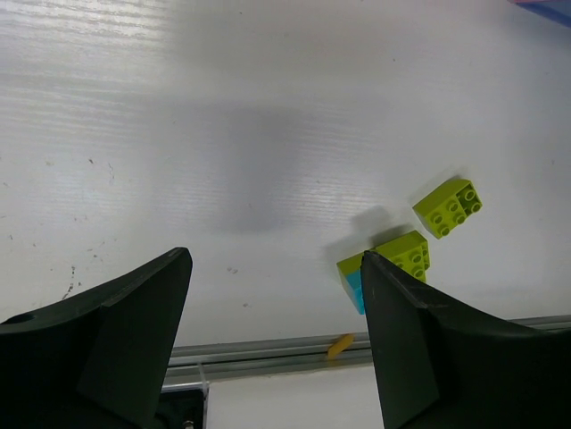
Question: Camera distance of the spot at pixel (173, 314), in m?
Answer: The range from the camera to the spot at pixel (173, 314) is 0.129 metres.

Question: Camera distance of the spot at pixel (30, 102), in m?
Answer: The range from the camera to the spot at pixel (30, 102) is 0.202 metres.

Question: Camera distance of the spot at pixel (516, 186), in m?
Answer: The range from the camera to the spot at pixel (516, 186) is 0.322 metres.

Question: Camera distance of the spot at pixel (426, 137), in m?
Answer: The range from the camera to the spot at pixel (426, 137) is 0.276 metres.

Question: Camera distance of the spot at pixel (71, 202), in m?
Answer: The range from the camera to the spot at pixel (71, 202) is 0.234 metres.

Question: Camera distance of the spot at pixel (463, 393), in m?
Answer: The range from the camera to the spot at pixel (463, 393) is 0.063 metres.

